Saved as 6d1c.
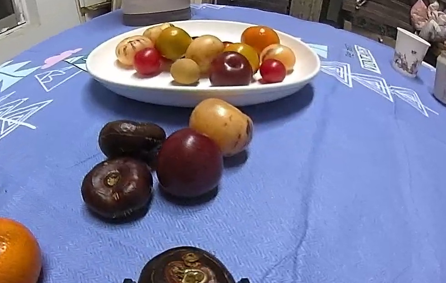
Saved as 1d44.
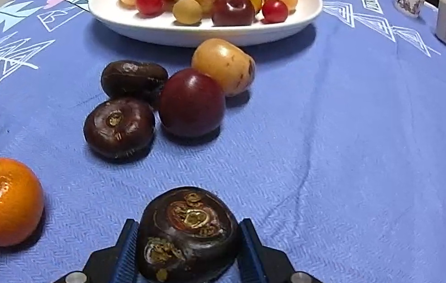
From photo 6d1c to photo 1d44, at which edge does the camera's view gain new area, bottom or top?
bottom
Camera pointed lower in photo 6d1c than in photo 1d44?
no
